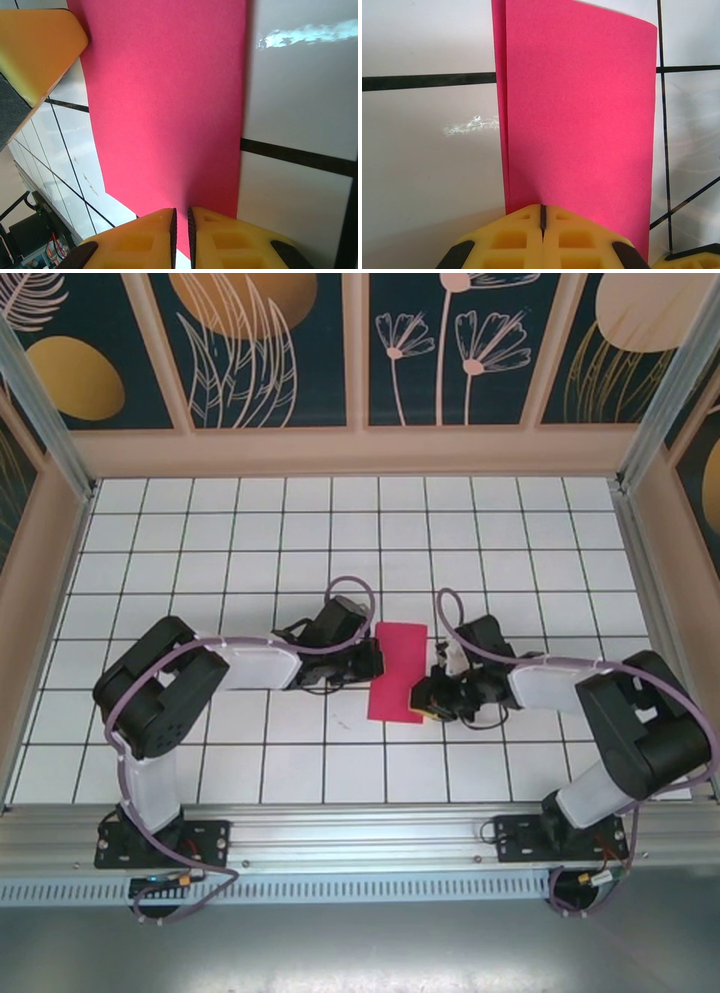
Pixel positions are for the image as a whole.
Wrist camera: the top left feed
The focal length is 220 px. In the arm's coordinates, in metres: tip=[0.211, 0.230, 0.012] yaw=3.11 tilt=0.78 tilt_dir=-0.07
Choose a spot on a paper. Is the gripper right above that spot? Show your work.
Paper: pixel (168, 101)
Going straight down, the gripper lands at: (187, 215)
Offset right in the picture ≈ -0.009 m
Offset up in the picture ≈ 0.049 m
Picture right, in the arm's axes = (cos(yaw), sin(yaw)) = (cos(3.11), sin(3.11)) = (-1.000, 0.032)
Picture up, in the arm's axes = (-sin(yaw), cos(yaw)) = (-0.032, -1.000)
Move = offset right × picture right + offset up × picture up = -0.009 × (-1.000, 0.032) + 0.049 × (-0.032, -1.000) = (0.007, -0.049) m
Target = tip + move = (0.211, 0.230) + (0.007, -0.049) = (0.218, 0.181) m
Length of the move = √(0.007² + (-0.049)²) = 0.049 m
Lined up (within 0.02 m)? 0.049 ≥ 0.02, so no
